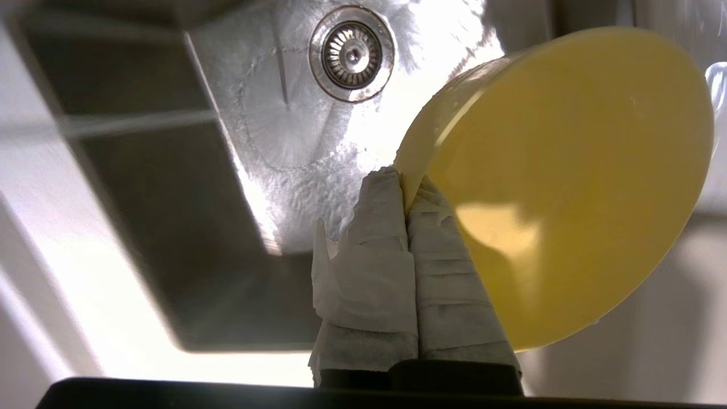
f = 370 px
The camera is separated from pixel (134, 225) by 0.432 m.
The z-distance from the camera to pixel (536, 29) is 0.405 m.
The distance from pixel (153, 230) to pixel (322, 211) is 0.232 m.
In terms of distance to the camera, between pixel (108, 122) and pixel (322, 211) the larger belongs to pixel (322, 211).
